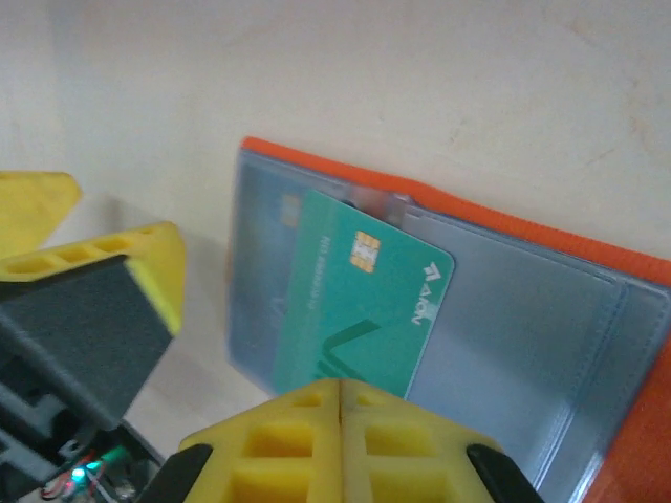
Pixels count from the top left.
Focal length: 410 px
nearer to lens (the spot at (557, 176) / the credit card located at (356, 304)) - The spot at (557, 176).
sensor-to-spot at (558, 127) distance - 9 centimeters.
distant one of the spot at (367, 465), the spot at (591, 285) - The spot at (591, 285).
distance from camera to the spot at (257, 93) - 15 centimeters.
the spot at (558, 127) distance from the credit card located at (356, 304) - 7 centimeters.
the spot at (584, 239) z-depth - 9 centimeters.
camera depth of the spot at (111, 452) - 31 centimeters.
